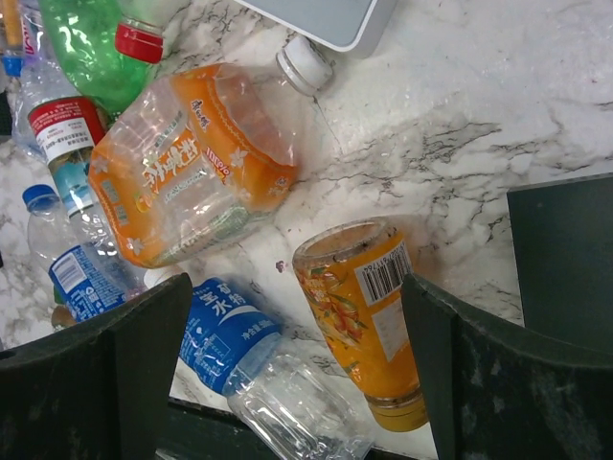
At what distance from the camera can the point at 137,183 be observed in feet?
0.908

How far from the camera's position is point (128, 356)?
98mm

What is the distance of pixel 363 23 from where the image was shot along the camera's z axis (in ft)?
0.633

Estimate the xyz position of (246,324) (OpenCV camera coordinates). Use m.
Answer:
(-0.044, 0.064, 0.263)

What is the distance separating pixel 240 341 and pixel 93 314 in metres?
0.176

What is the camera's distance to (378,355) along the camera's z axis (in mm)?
186

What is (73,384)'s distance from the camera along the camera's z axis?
0.248ft

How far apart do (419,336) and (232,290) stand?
7.62 inches

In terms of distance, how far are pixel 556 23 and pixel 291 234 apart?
0.189 m

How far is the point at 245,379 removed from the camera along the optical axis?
0.251 meters

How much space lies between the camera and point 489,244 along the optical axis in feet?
0.665

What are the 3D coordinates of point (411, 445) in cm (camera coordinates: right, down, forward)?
(7.0, 14.5, 25.4)

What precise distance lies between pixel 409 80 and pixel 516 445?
0.612 feet

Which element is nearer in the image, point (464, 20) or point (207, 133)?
point (464, 20)

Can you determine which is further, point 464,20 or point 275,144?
point 275,144

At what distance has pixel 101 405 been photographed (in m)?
0.085

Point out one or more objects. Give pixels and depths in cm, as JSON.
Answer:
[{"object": "small orange bottle", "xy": [369, 317], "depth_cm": 18.2}]

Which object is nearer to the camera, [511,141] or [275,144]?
[511,141]
